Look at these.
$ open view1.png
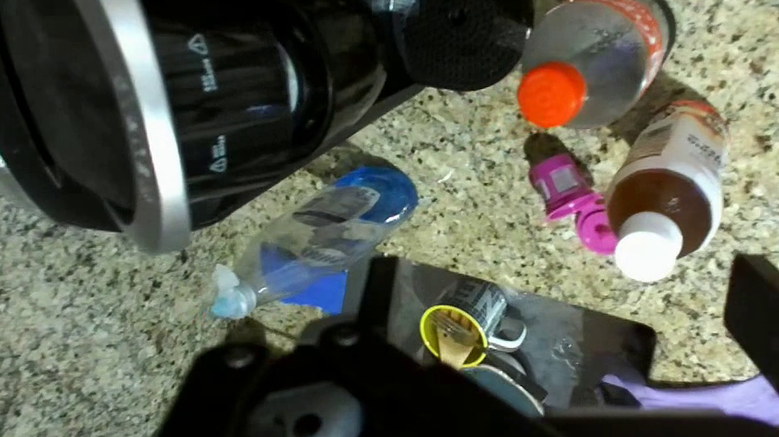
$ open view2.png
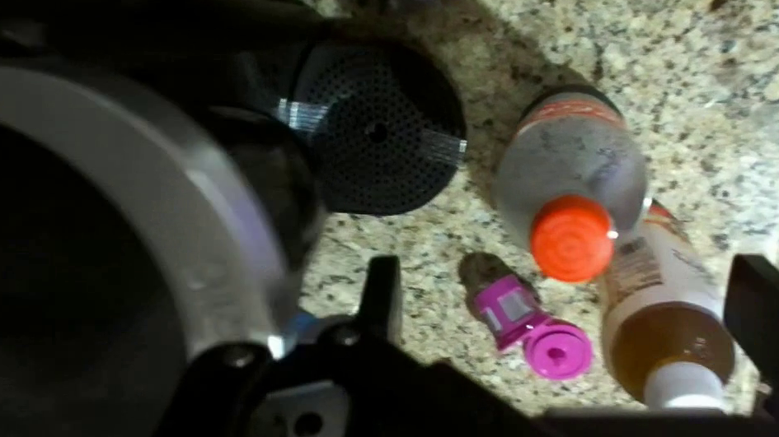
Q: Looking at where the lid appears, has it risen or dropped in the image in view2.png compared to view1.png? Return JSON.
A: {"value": "dropped"}
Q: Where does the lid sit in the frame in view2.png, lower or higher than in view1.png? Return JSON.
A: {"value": "lower"}
